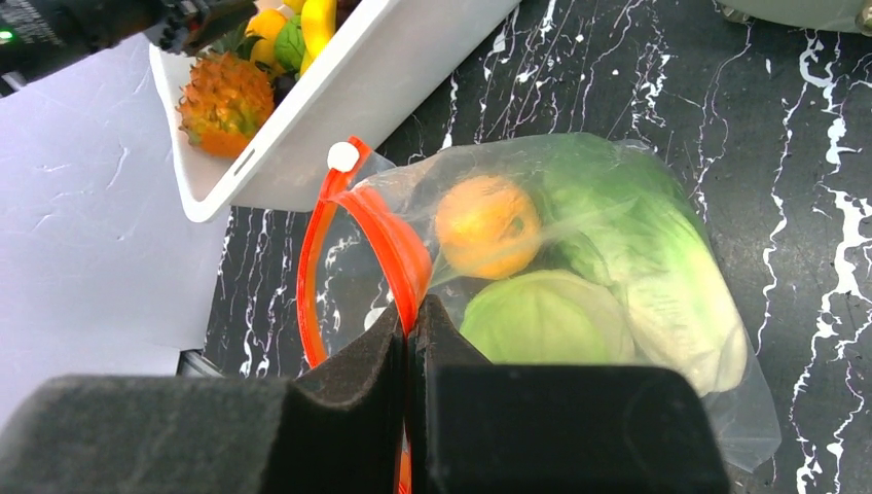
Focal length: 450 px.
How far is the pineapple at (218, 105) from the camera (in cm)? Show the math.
Physical size ≈ 11.0 cm
Opposite edges: (190, 142), (253, 61)
Apparent size = √((253 − 190)² + (142 − 61)²) = 103 px
Distance = focal length × physical size ÷ apparent size = 450 × 11.0 ÷ 103 = 48.1 cm
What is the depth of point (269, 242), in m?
0.61
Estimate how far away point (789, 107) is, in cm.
29.1
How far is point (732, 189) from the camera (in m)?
0.30
